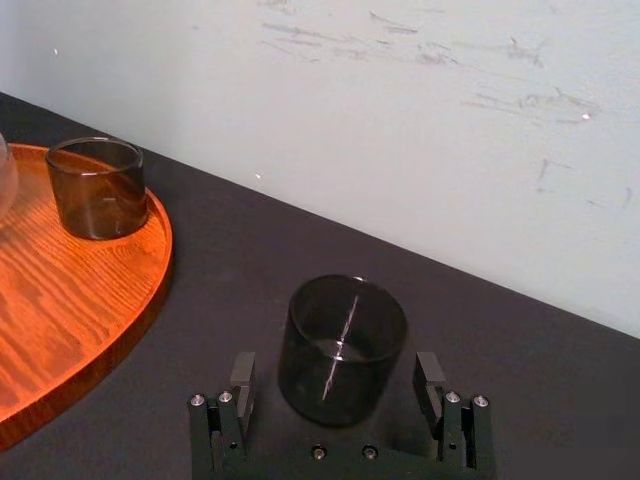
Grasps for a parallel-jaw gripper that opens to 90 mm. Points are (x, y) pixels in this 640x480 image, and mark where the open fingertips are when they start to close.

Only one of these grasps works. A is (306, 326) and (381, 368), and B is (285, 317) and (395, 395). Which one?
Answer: B

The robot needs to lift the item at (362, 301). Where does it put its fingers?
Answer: [[269, 325], [412, 371]]

